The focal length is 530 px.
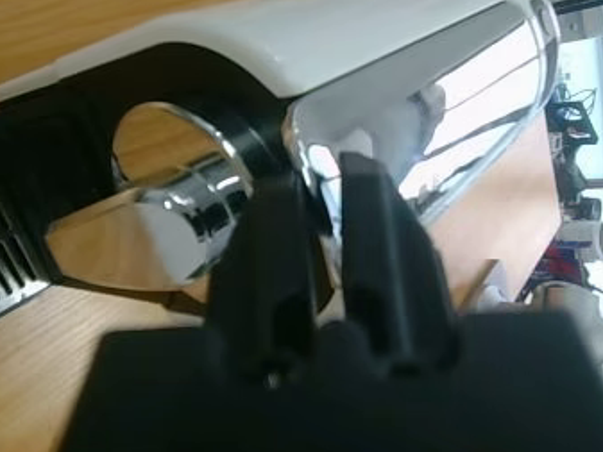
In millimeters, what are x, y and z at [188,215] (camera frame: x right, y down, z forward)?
(-27, -3, 130)

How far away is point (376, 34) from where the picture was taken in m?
0.15

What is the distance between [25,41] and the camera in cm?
27.7

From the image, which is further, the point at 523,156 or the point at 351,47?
the point at 523,156

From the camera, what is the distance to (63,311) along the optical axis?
29.7 centimetres

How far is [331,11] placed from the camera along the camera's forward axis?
150 mm

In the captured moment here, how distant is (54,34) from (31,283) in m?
0.13

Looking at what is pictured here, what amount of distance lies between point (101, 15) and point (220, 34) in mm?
217

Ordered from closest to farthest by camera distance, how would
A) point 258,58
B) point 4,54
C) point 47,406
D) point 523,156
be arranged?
1. point 258,58
2. point 4,54
3. point 47,406
4. point 523,156

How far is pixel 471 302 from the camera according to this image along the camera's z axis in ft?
2.26

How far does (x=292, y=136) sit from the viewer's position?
0.387 ft

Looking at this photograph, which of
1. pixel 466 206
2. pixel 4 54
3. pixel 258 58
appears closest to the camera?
pixel 258 58

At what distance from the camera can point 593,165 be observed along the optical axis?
104.64 inches

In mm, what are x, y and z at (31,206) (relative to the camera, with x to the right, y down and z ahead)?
(-124, -9, 248)

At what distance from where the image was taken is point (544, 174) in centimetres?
94.8

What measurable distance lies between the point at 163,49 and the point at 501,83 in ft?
0.40

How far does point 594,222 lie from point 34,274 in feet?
8.85

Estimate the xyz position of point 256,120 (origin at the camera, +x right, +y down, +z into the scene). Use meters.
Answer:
(-0.011, -0.027, 0.134)

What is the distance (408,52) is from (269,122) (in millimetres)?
52

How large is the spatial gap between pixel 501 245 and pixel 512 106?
2.110 feet

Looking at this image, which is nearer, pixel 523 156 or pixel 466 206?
pixel 466 206

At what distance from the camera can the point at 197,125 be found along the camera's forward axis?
0.14 metres
